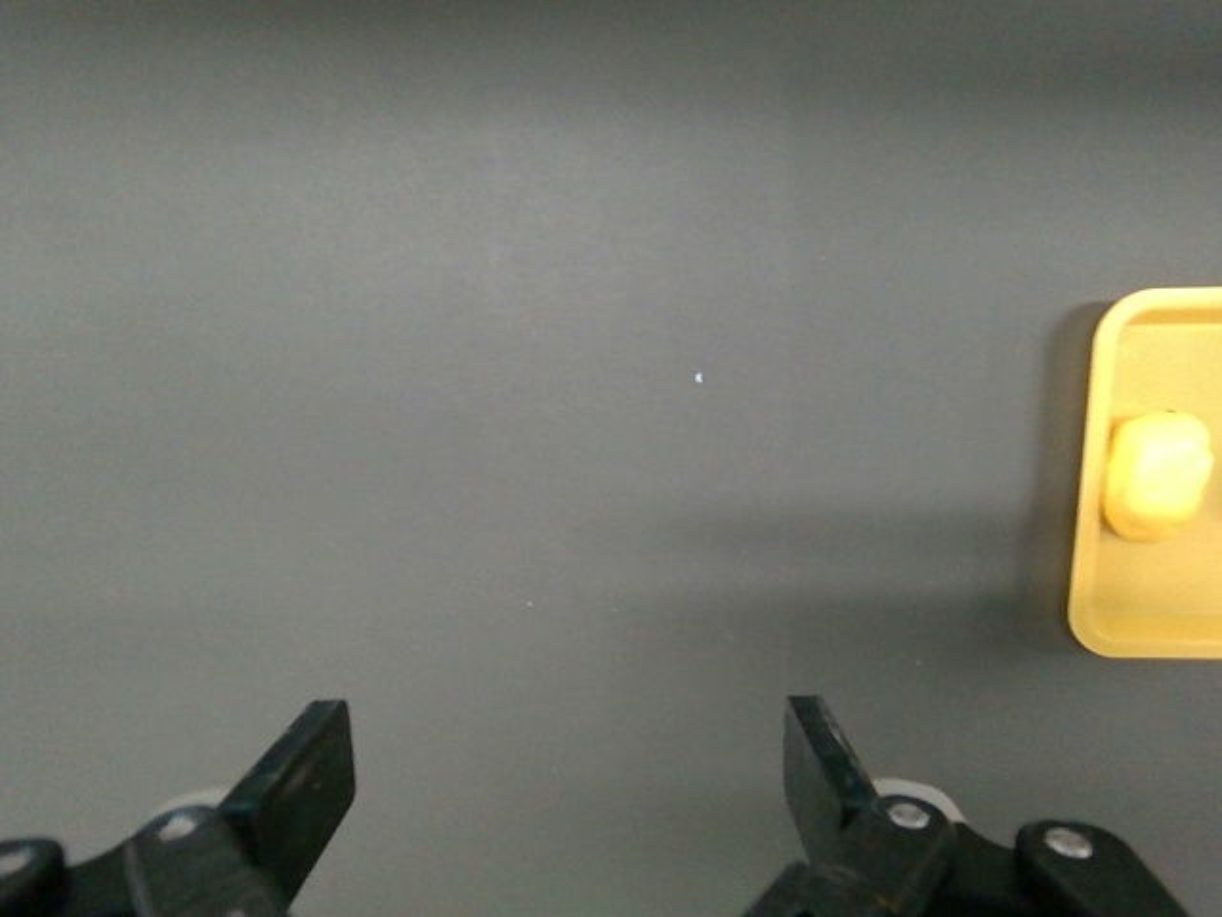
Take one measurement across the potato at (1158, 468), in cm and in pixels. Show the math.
Physical size: about 8.7 cm
Edge pixels: (1149, 538), (1167, 412)
Size in the image = sqrt((1167 - 1149)^2 + (538 - 412)^2) = 127 px
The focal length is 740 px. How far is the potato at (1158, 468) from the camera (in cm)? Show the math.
Distance from the camera = focal length * physical size / size in the image = 740 * 8.7 / 127 = 50.7 cm
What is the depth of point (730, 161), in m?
0.520
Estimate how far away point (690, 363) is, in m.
0.546
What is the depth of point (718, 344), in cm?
54.2
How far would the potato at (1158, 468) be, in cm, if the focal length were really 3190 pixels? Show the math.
Distance from the camera = focal length * physical size / size in the image = 3190 * 8.7 / 127 = 218.5 cm
